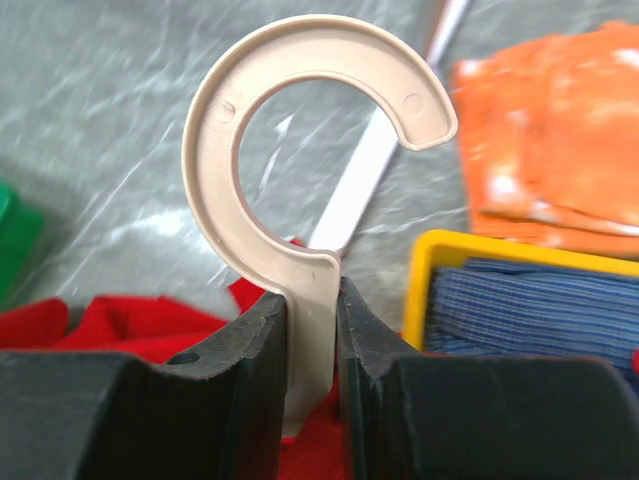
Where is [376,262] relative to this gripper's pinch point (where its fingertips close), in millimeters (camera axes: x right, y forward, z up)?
(50, 206, -4)

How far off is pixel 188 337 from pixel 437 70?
34.6 centimetres

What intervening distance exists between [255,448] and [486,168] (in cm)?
33.8

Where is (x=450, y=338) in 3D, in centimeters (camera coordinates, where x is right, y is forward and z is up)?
(9.8, 30.9, -7.9)

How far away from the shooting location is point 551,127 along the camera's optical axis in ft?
1.160

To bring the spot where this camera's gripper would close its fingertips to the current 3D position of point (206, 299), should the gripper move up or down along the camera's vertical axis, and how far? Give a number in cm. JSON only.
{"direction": "down", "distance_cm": 3.6}

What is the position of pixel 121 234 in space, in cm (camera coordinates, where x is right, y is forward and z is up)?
(-19.0, 36.0, 0.3)

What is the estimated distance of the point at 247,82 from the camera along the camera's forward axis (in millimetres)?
107

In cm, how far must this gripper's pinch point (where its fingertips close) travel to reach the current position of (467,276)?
19.4

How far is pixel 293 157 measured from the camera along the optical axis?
376 mm

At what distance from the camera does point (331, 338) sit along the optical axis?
0.126 m

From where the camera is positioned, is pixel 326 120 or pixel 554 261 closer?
pixel 554 261

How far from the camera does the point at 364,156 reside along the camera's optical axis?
35.5cm

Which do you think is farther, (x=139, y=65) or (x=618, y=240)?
(x=139, y=65)

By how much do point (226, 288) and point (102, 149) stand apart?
0.185m

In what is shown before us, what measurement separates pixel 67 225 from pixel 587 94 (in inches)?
19.40

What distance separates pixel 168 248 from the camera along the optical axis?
0.357 m

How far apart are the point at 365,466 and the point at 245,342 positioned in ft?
0.116

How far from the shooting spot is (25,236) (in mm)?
343

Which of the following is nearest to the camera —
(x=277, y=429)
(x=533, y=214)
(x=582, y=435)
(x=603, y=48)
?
(x=582, y=435)

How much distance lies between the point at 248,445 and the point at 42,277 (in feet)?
1.221

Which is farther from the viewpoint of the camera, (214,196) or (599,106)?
(599,106)

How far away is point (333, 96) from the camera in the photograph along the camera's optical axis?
1.278ft

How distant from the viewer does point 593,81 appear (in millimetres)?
352

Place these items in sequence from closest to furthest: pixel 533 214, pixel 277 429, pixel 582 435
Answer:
pixel 582 435, pixel 277 429, pixel 533 214

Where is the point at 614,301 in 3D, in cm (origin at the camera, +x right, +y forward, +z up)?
(21.4, 28.9, -4.7)

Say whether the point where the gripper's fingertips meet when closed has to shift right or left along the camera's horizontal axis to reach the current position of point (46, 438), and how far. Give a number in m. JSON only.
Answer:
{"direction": "left", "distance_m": 0.016}
